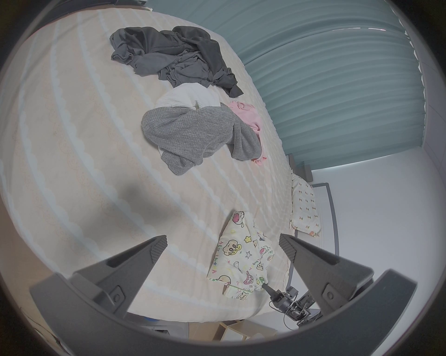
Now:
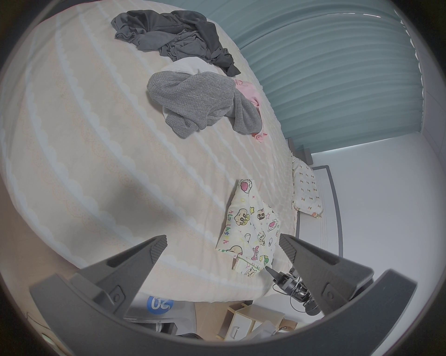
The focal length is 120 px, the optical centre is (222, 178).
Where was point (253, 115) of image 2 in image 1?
[252, 143]
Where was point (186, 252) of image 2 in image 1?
[178, 283]
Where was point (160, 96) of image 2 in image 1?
[154, 136]
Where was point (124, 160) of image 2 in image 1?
[120, 203]
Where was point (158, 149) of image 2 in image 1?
[153, 189]
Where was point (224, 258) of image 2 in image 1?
[214, 285]
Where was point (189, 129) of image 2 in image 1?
[184, 168]
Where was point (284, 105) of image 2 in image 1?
[286, 122]
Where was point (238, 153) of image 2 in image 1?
[235, 182]
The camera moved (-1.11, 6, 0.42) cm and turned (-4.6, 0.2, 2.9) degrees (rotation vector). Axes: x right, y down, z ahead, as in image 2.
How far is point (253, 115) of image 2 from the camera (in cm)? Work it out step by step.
In image 1: (252, 143)
Lens distortion: too large to triangulate
Depth: about 36.8 cm
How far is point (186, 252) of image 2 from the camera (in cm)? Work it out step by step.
In image 1: (178, 283)
Lens distortion: too large to triangulate
Depth: about 19.1 cm
